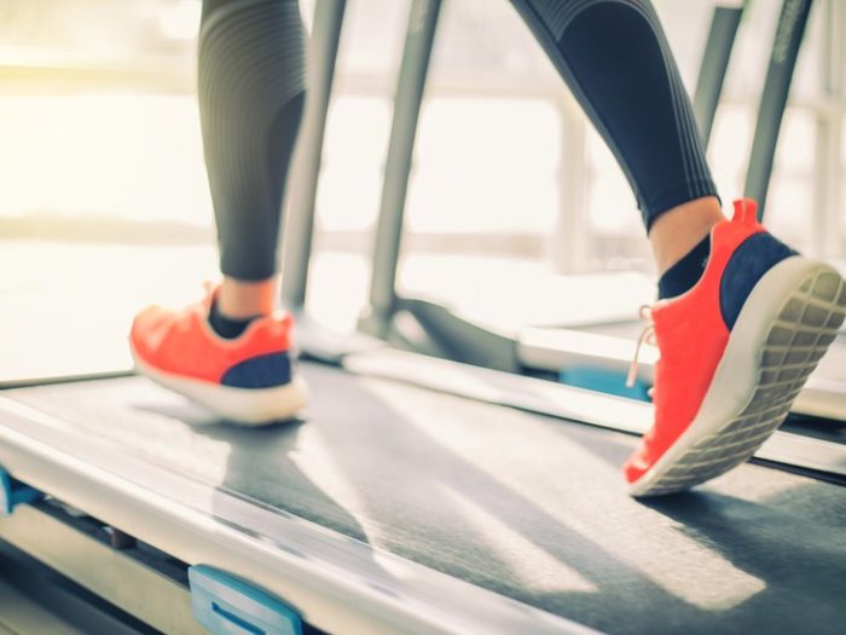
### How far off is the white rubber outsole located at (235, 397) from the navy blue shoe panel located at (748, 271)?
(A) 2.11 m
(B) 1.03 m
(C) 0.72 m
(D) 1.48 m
C

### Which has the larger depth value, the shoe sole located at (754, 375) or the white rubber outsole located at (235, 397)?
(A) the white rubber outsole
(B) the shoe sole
A

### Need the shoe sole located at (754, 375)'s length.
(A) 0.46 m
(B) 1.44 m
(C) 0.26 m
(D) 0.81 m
C

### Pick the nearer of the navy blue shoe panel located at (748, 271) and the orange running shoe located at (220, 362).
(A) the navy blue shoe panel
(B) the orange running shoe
A

